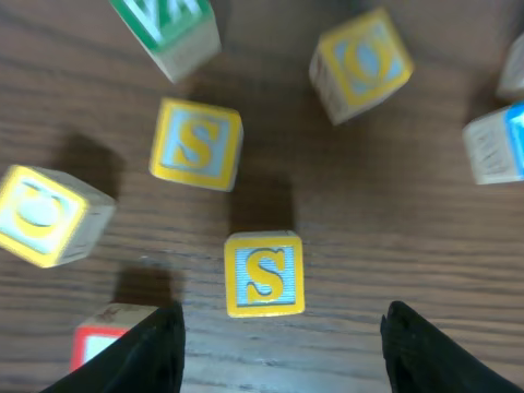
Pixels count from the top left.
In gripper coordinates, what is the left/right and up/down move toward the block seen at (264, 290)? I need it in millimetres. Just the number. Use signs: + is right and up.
-5, -20
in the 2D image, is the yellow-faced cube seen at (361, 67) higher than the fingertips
yes
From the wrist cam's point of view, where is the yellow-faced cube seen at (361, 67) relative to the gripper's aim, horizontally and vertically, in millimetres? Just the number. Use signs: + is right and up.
33, 57
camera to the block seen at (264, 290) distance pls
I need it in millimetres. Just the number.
136
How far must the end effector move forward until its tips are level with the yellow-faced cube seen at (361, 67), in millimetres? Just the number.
79
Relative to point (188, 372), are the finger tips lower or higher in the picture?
higher
